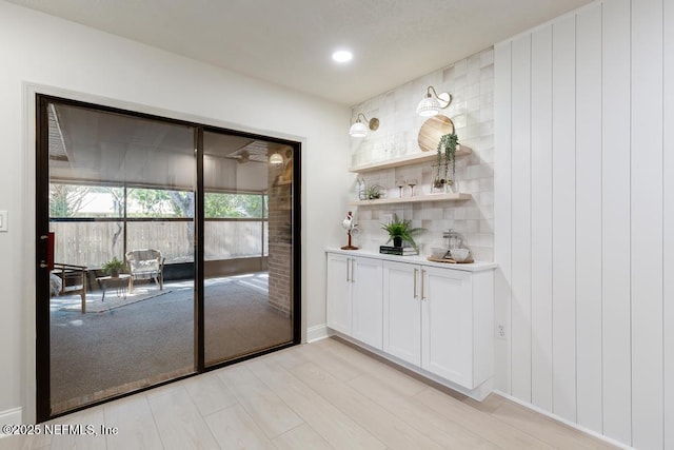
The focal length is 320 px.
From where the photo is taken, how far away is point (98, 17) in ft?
6.95

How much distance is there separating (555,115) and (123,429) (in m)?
3.46

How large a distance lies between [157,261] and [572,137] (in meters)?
3.16

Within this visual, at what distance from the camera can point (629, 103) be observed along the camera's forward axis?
1846mm

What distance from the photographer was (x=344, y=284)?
329cm

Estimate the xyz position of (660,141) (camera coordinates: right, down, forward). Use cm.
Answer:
(178, -46, 174)

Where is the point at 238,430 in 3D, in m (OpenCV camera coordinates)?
(-0.61, 1.28, 1.97)

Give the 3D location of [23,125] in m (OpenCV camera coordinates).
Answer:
(-1.97, -0.62, 2.00)

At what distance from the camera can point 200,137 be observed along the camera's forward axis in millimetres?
2730

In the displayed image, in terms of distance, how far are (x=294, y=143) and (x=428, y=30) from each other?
5.38ft

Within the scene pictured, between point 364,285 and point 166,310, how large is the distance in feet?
5.72

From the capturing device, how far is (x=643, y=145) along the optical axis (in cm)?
179

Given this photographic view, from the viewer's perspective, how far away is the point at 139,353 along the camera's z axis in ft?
8.43

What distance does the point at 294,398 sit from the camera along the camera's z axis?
7.60 ft

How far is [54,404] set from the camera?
84.7 inches

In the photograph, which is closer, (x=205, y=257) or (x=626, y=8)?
(x=626, y=8)

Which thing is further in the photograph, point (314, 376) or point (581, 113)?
point (314, 376)

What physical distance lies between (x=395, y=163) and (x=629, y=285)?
186 cm

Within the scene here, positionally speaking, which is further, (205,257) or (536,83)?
(205,257)

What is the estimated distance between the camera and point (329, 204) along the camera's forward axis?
356 centimetres

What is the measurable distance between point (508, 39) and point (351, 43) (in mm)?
1170

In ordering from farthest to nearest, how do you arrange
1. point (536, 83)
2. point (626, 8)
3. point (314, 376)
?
point (314, 376) > point (536, 83) > point (626, 8)

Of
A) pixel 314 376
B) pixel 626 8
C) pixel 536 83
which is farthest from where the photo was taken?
pixel 314 376
